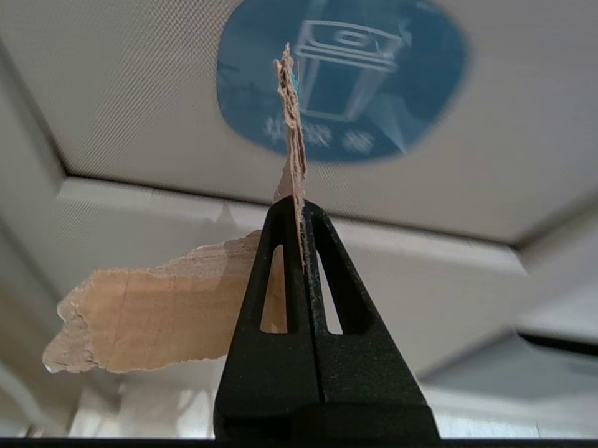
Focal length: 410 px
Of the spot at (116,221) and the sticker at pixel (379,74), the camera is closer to the sticker at pixel (379,74).
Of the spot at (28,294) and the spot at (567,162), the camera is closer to the spot at (567,162).
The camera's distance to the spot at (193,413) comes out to 687 millimetres.
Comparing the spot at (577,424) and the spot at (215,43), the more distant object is the spot at (577,424).
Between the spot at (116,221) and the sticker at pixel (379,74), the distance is 173 millimetres.
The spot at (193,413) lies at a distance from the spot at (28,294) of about 451 millimetres.
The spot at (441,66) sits 156 millimetres from the camera.
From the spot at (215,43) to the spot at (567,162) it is 171 millimetres.
